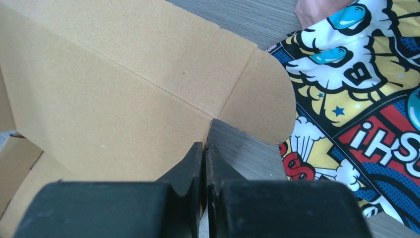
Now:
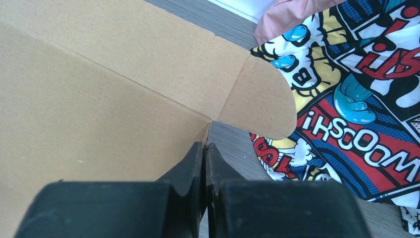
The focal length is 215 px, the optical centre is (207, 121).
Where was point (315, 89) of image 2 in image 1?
[377, 92]
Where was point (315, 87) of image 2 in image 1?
[378, 88]
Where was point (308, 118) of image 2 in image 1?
[362, 133]
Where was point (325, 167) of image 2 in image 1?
[378, 202]
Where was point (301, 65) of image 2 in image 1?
[356, 59]
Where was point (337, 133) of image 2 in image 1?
[406, 154]
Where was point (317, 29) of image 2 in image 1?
[383, 10]
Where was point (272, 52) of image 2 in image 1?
[311, 45]
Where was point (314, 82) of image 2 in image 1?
[376, 81]
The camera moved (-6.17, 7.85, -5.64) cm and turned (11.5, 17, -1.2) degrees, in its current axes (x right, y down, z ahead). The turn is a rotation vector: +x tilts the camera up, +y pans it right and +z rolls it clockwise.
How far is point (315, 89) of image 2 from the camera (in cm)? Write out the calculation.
Match in image 1: (377, 92)
Lens distortion: small
With the camera's turn undone = (377, 92) rotated by (-11.5, -17, 1.2) degrees = (290, 139)
Shift in y = 139 - 89 = 50 px
Pixels from centre = 139 - 121 = 18 px
Depth = (focal length · move down - pixels from centre · move ahead) / shift = (215 · 7.85 - 18 · (-5.64)) / 50 = (1687.75 - (-101.52)) / 50 = 1789.27 / 50 = 35.8 cm
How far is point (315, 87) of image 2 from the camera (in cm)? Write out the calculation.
Match in image 1: (378, 88)
Lens distortion: small
With the camera's turn undone = (378, 88) rotated by (-11.5, -17, 1.2) degrees = (291, 136)
Shift in y = 136 - 87 = 49 px
Pixels from centre = 136 - 121 = 15 px
Depth = (focal length · move down - pixels from centre · move ahead) / shift = (215 · 7.85 - 15 · (-5.64)) / 49 = (1687.75 - (-84.6)) / 49 = 1772.35 / 49 = 36.2 cm
